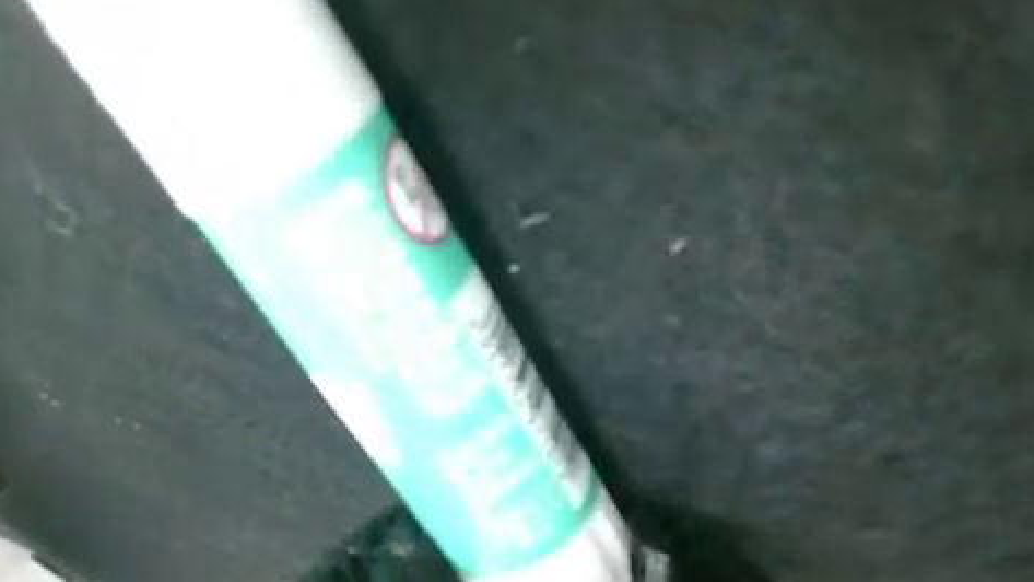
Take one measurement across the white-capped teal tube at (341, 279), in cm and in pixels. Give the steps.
True size ~ 2.1 cm
Edge pixels: (274, 325), (444, 212)
Size in the image = sqrt((444 - 274)**2 + (325 - 212)**2) = 204 px
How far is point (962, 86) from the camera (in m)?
0.077
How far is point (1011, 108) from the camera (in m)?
0.077
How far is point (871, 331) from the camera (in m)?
0.093
